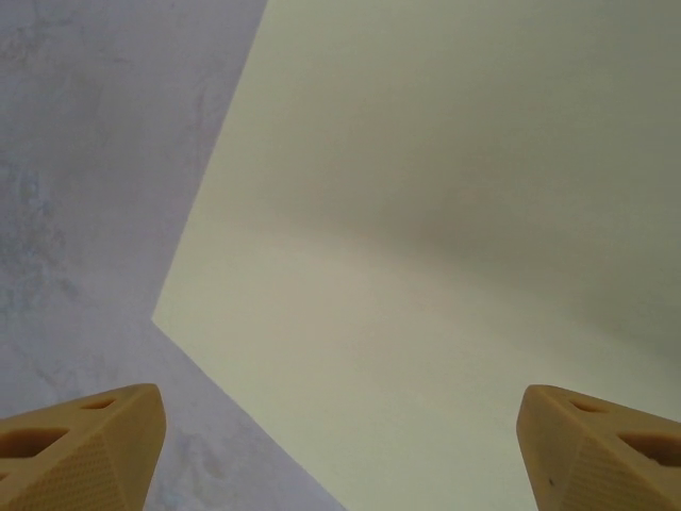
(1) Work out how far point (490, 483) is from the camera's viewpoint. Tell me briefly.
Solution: Approximately 130 mm.
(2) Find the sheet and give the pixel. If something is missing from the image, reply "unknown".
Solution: (426, 213)
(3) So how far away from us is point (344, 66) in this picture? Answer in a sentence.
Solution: I'd estimate 155 mm.
